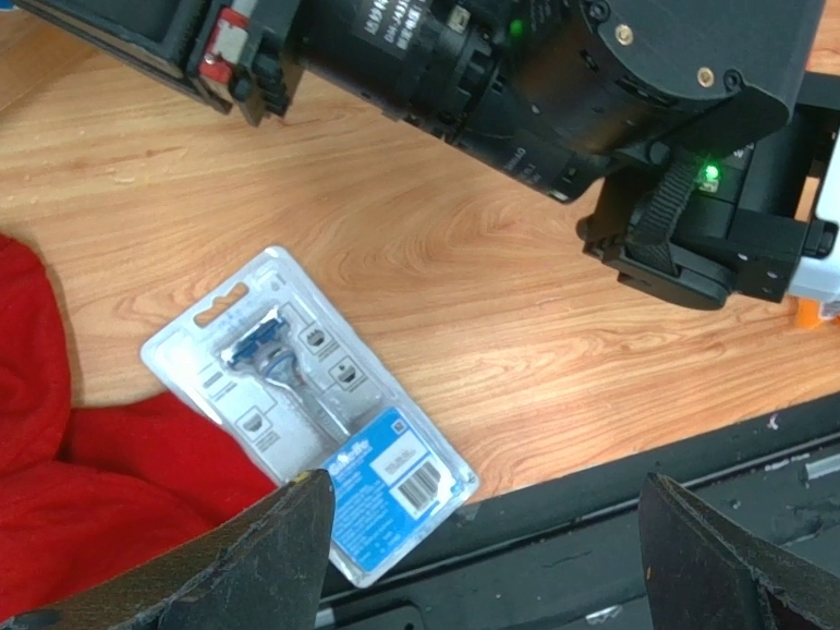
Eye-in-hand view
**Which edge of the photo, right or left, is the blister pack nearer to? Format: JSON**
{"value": "left"}

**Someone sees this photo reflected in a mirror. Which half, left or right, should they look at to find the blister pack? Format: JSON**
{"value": "right"}

